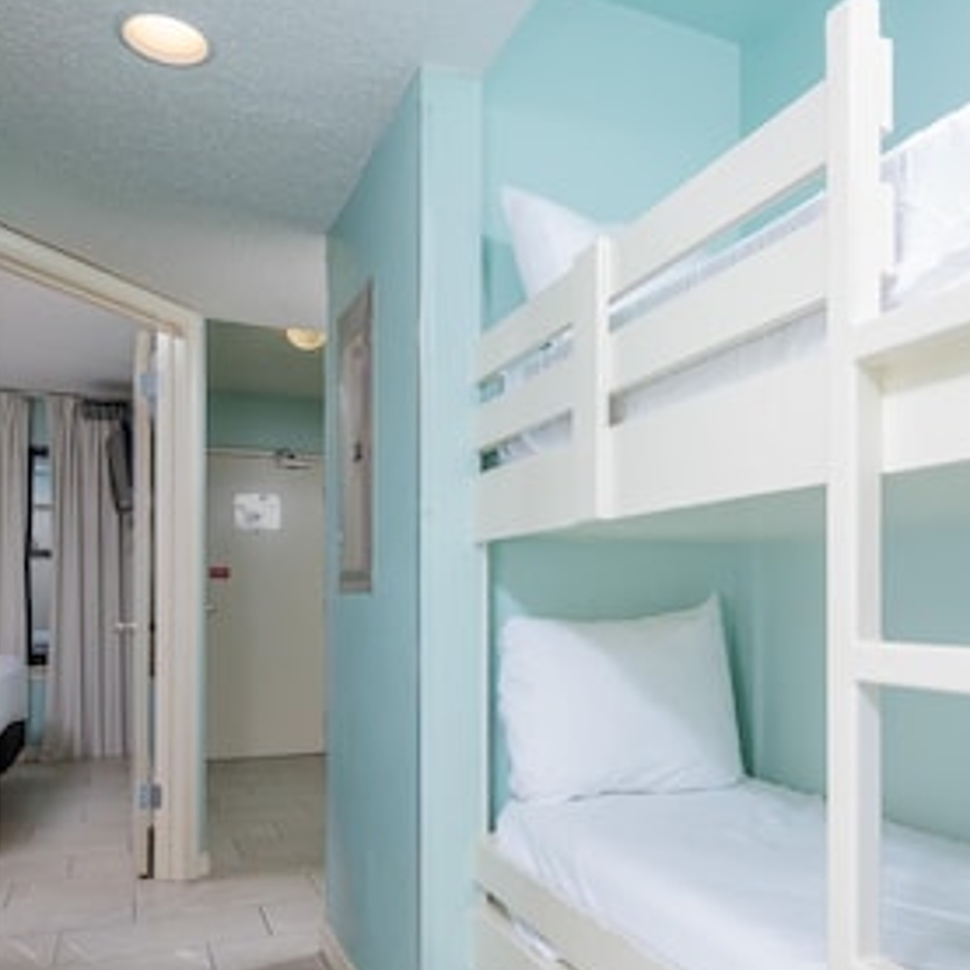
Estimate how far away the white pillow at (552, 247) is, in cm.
169.9
